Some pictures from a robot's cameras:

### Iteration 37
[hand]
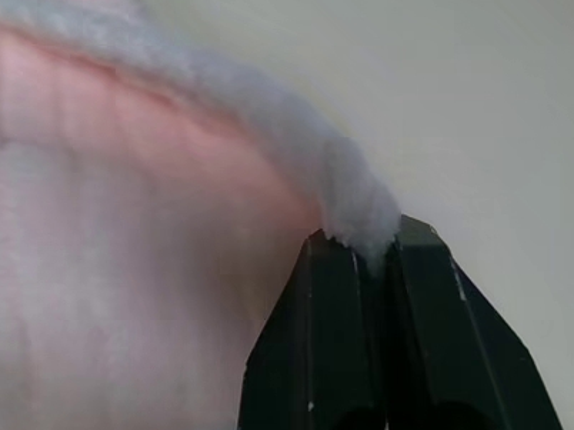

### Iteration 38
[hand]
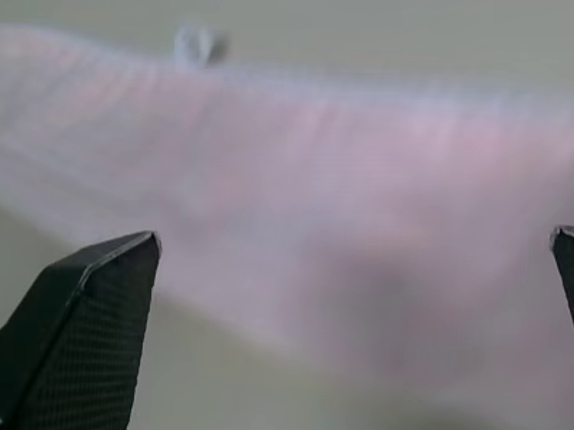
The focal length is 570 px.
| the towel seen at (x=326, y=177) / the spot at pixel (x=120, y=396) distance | 6.0 inches |
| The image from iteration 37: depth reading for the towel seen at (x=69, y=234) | 4.0 inches |
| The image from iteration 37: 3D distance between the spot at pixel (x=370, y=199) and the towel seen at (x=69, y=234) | 2.1 inches |
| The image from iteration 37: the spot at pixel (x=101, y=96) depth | 4.7 inches |
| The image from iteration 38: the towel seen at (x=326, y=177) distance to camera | 8.8 inches |
